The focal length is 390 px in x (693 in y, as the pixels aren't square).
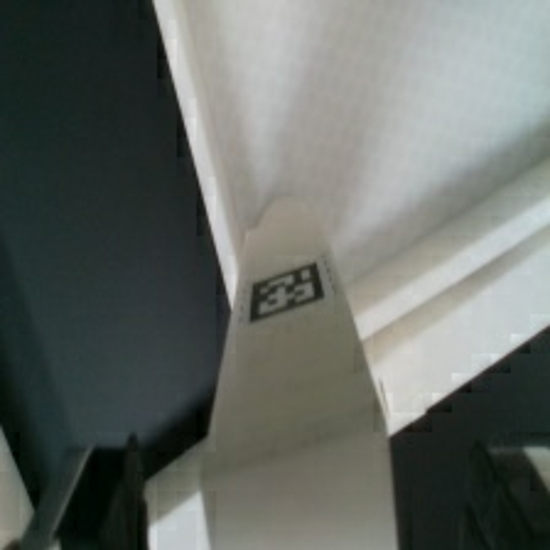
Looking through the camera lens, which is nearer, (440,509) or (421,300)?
(421,300)

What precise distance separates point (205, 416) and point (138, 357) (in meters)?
0.037

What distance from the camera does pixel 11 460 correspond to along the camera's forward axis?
200 mm

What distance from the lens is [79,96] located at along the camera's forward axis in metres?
0.176

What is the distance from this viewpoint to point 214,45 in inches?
6.72

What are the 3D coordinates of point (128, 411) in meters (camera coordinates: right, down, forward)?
(-0.076, 0.040, 0.198)

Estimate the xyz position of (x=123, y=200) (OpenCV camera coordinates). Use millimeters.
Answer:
(-73, -19, 183)

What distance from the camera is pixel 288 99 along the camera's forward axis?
0.174 meters

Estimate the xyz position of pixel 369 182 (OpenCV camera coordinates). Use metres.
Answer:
(0.042, -0.023, 0.180)

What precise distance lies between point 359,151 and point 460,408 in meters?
0.092

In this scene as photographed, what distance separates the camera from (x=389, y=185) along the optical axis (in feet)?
0.590

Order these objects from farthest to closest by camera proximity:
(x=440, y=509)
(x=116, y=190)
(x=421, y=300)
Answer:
(x=440, y=509), (x=116, y=190), (x=421, y=300)

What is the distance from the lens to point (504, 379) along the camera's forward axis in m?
0.195

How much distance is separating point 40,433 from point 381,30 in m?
0.201

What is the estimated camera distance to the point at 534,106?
174 millimetres

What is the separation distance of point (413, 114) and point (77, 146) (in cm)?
15.4

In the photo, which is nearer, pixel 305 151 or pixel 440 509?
pixel 305 151

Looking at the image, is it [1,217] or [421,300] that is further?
[1,217]

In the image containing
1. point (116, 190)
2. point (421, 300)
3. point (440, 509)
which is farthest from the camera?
point (440, 509)

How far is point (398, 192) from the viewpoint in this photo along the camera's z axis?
180mm

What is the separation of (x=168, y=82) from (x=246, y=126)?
0.121ft

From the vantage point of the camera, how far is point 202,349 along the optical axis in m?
0.193

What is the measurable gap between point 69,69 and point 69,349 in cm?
7.6
